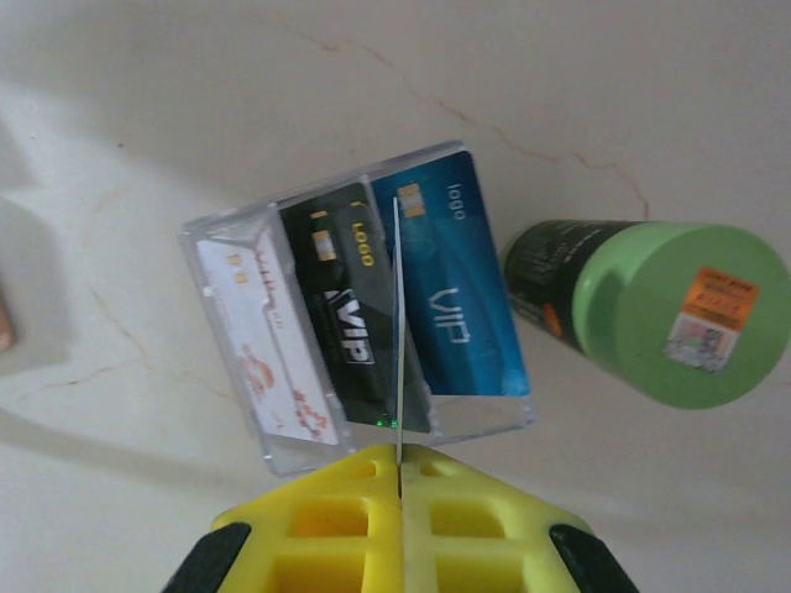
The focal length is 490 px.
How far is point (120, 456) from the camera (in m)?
0.23
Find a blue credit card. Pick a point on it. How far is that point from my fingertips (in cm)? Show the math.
Where the fingertips would meet: pixel (400, 470), depth ≈ 9.4 cm
Blue credit card: pixel (460, 318), depth ≈ 17.0 cm
Forward = object depth - fingertip depth = 17.0 - 9.4 = 7.6 cm
Right of the fingertips ≈ 2.2 cm
Down from the fingertips ≈ -2.6 cm
Total distance = sqrt(forward^2 + right^2 + down^2) = sqrt(7.6^2 + 2.2^2 + (-2.6)^2) = 8.3 cm
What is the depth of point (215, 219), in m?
0.21
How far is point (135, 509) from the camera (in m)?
0.23
